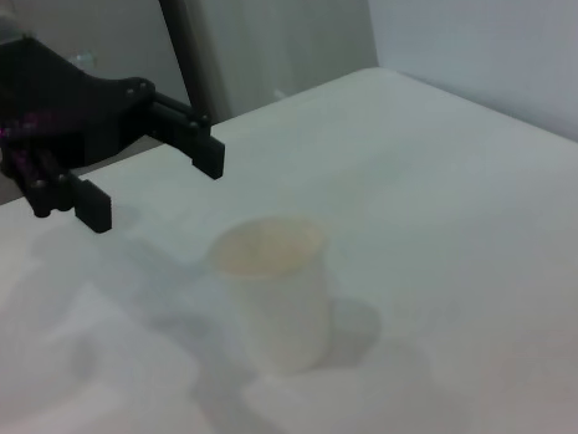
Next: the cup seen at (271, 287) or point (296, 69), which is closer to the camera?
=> cup seen at (271, 287)
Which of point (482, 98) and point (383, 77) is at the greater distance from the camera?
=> point (383, 77)
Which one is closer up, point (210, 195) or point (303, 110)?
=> point (210, 195)
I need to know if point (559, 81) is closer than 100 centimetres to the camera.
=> yes
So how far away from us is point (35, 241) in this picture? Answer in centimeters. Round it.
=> 71
